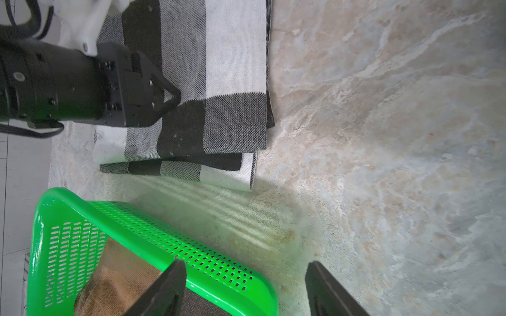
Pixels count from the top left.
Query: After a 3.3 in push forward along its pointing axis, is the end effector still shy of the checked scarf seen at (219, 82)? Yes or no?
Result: yes
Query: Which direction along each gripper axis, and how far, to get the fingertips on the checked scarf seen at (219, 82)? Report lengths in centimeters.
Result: 4.0 left, 7.2 up and 18.6 forward
